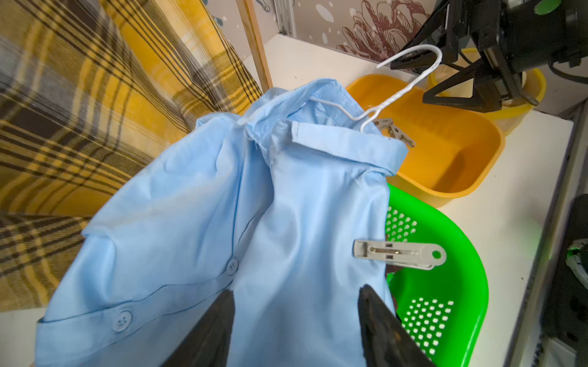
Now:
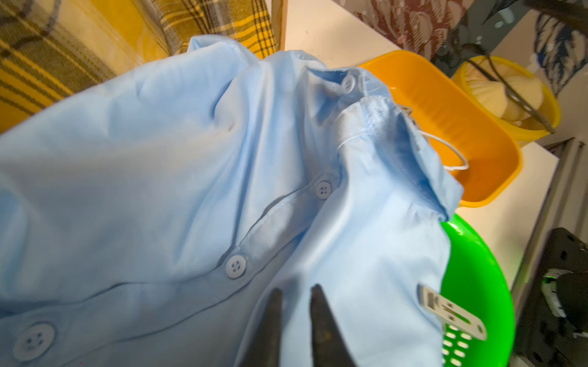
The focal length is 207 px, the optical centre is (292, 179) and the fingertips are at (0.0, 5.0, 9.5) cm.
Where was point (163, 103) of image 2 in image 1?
[181, 169]
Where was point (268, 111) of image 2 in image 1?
[246, 155]
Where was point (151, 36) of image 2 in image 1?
[174, 126]
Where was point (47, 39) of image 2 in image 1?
[116, 152]
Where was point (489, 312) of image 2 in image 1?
[463, 280]
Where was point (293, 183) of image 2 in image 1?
[266, 200]
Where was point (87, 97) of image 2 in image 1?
[137, 178]
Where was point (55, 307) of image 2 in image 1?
[131, 303]
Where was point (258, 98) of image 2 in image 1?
[243, 147]
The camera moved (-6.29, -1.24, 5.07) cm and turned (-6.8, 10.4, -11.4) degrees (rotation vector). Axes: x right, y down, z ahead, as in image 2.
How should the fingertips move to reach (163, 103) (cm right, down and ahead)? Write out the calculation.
Same point in image 1: (181, 169)
Lens distortion: small
Corrected for the turn = (181, 169) rotated by (6.8, -10.4, 11.4) degrees = (132, 112)
Shift in x = 132 - 163 = -31 px
Pixels from centre = 132 - 292 = -160 px
Depth = (focal length * move right - pixels from centre * move ahead) / shift = (207 * (-6.29) - (-160) * 5.07) / (-31) = (-1302.03 - (-811.2)) / (-31) = -490.83 / (-31) = 15.8 cm
Right of the camera ~ -9.9 cm
Down from the camera ~ -5.4 cm
Offset = (right, down, depth) - fingertips = (-9.9, -5.4, 15.8) - (0.0, 5.0, 9.5) = (-9.9, -10.4, 6.3) cm
Is that point where the fingertips would close? no
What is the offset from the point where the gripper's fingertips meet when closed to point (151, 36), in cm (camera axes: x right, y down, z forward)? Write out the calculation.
Same point in image 1: (174, 126)
Lens distortion: small, but non-square pixels can throw off triangulation
Depth ~ 19.8 cm
Right of the camera ~ -13.6 cm
Down from the camera ~ -12.9 cm
Offset = (right, down, depth) - fingertips = (-13.6, -12.9, 19.8) - (0.0, 5.0, 9.5) = (-13.6, -17.9, 10.3) cm
Is that point where the fingertips would close? no
